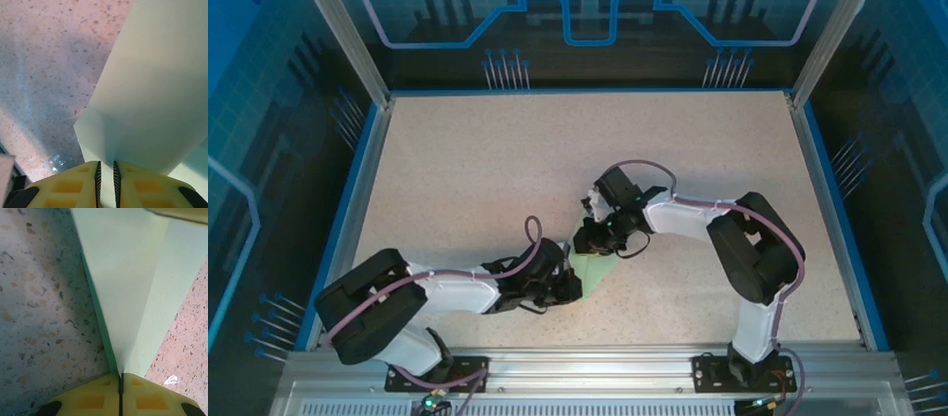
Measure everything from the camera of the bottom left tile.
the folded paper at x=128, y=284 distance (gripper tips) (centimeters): 5
